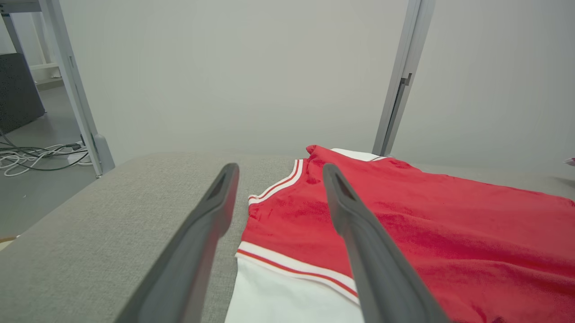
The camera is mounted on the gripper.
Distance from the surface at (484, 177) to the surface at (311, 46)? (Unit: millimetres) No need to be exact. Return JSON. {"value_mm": 494}
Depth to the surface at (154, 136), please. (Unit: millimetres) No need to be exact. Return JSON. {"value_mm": 762}
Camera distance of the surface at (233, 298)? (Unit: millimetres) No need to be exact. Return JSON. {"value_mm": 185}
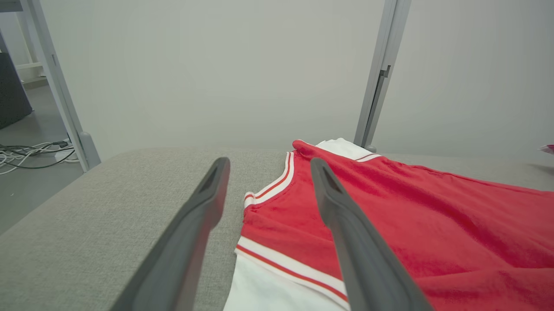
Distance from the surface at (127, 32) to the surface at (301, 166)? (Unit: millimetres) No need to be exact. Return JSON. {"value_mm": 641}
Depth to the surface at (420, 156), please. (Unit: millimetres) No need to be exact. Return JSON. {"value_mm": 422}
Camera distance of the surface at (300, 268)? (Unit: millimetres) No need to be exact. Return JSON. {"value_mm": 191}
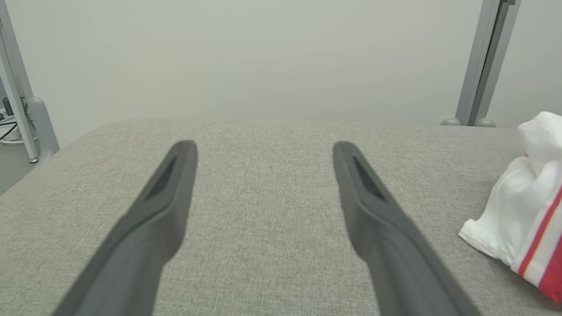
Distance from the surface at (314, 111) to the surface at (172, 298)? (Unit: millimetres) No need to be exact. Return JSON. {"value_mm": 575}
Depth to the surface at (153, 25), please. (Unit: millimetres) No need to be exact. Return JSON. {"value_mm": 707}
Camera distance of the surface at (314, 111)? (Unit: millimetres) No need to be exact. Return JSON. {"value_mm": 758}
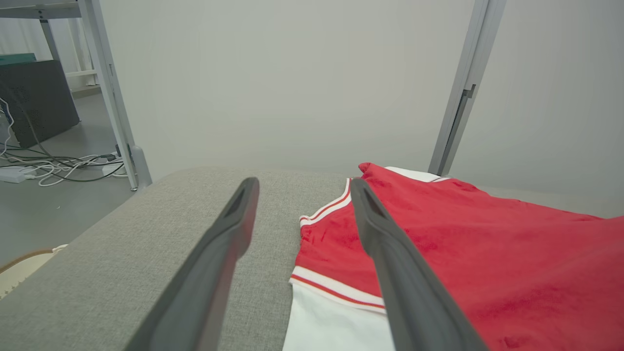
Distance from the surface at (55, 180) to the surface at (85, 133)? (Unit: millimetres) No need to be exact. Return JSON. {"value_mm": 658}
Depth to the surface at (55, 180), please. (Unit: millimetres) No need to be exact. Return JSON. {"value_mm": 1042}
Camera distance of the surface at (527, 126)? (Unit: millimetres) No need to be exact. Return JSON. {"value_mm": 608}
